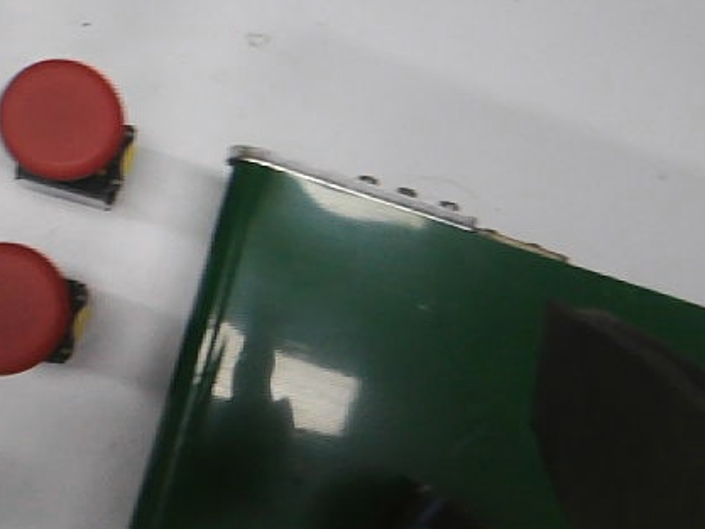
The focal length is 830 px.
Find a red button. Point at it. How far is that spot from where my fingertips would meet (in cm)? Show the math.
Where the fingertips would meet: pixel (246, 417), depth: about 11.6 cm
Red button: pixel (58, 114), depth: about 25.4 cm
Ahead = object depth - fingertip depth = 25.4 - 11.6 = 13.8 cm
Right of the fingertips: about -5.8 cm
Down from the fingertips: about -5.3 cm
Distance = sqrt(ahead^2 + right^2 + down^2) = sqrt(13.8^2 + (-5.8)^2 + (-5.3)^2) = 15.9 cm
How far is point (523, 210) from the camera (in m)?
0.35
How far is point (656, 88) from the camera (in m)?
0.37
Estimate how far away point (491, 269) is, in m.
0.27
